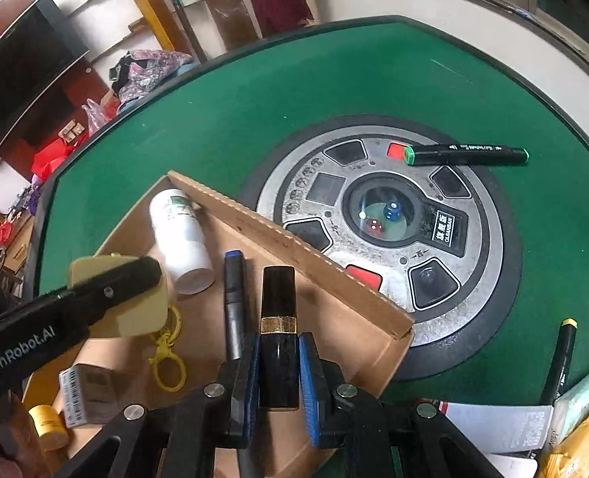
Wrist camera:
Point (x=172, y=158) lies at roughly 24 centimetres from the camera.
From the viewpoint of this photo, point (x=310, y=184) is 19 centimetres away.
The vector from point (x=233, y=249) to point (x=409, y=170) has a length of 14 centimetres.
The camera is separated from point (x=409, y=170) by 18 centimetres.
The camera sees point (x=187, y=87) at a depth of 34 centimetres.
